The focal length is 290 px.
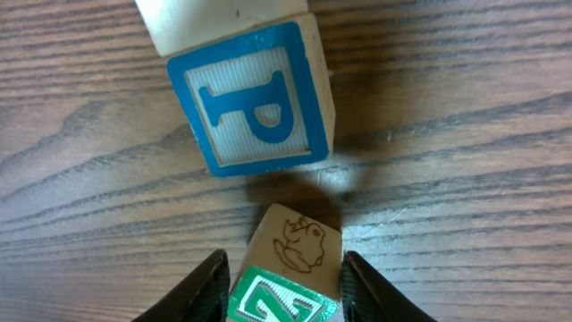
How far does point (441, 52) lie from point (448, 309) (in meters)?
0.103

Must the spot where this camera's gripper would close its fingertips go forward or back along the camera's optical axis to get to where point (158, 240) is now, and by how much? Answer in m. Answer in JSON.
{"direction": "forward", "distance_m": 0.038}

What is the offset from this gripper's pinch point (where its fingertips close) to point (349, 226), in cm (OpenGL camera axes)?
(2.5, 1.0, -1.4)

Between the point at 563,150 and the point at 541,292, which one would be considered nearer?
the point at 563,150

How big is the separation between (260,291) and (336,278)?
2.4cm

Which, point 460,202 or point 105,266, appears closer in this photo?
point 460,202

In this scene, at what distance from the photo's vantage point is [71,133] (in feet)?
0.371

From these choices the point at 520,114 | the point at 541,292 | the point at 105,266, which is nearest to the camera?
the point at 520,114

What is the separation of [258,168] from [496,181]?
0.076m

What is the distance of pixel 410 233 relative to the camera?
105mm

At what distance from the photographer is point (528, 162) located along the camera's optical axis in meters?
0.086

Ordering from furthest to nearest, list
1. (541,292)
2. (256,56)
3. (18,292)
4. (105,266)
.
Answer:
1. (18,292)
2. (105,266)
3. (541,292)
4. (256,56)

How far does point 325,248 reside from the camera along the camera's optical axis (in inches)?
3.91

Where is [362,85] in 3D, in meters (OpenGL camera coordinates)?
(0.023, 0.022, -0.084)

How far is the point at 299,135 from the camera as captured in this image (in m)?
0.062

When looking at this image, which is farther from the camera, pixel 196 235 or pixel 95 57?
pixel 196 235

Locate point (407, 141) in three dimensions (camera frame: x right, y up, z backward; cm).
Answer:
(3.9, 0.6, -9.0)

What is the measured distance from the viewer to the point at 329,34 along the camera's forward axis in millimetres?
80

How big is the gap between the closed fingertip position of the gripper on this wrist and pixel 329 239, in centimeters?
2.0

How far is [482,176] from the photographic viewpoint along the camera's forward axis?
0.090 metres

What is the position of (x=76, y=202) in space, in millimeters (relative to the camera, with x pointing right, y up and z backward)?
(-95, -20, -132)

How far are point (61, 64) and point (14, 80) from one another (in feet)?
0.077

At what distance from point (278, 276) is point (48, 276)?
162 mm

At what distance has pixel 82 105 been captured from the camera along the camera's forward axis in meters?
0.106

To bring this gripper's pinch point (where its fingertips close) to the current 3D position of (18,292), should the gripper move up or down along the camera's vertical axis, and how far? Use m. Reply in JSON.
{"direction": "down", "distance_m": 0.049}

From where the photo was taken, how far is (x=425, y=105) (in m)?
0.084
